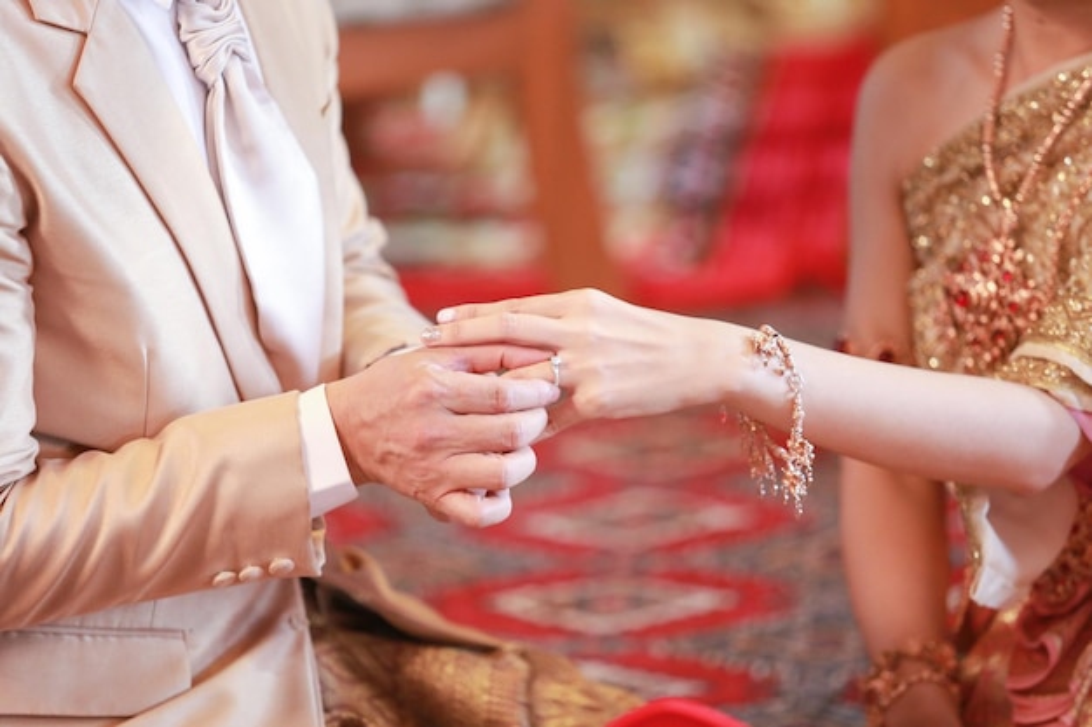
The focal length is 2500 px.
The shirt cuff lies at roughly 138 centimeters from the camera.
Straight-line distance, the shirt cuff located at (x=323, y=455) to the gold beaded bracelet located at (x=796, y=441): 27 centimeters.
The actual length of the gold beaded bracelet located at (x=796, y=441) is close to 11 centimeters.
